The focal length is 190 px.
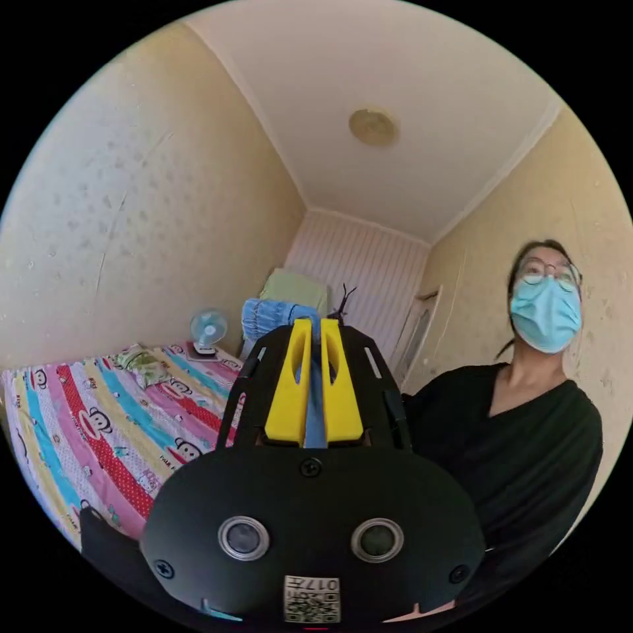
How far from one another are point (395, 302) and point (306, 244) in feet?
4.85

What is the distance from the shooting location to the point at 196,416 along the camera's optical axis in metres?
0.76

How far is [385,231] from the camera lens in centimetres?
234.2

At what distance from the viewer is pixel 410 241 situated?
2278 mm

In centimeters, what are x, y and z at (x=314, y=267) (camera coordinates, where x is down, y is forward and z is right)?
(-75.9, 248.8, -9.1)

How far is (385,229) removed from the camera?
7.687 ft

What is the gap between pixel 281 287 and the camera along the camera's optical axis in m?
2.34

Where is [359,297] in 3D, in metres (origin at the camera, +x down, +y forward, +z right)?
(-0.324, 2.380, 0.501)

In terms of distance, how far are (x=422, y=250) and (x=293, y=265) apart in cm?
185.2

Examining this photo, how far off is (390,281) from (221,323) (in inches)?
80.86

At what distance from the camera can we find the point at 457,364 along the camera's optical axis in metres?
1.03

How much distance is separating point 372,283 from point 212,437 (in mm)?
2307

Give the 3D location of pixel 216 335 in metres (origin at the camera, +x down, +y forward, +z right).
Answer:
(0.113, 1.412, -0.883)

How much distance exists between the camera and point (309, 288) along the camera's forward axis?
232.1 cm

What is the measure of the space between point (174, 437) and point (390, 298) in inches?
98.13

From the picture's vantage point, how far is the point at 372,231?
2377mm

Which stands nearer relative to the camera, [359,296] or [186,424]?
[186,424]

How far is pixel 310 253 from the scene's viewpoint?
2510mm

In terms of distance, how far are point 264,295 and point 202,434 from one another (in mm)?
1872
